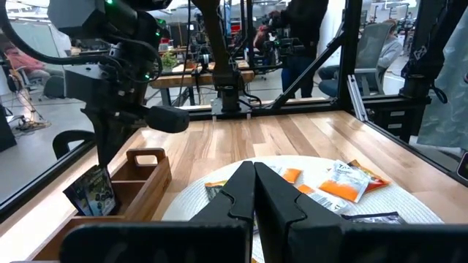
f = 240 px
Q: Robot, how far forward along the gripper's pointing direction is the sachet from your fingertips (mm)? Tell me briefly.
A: Looks like 181 mm.
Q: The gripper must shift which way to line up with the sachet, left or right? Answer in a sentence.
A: Pretty sure it's left.
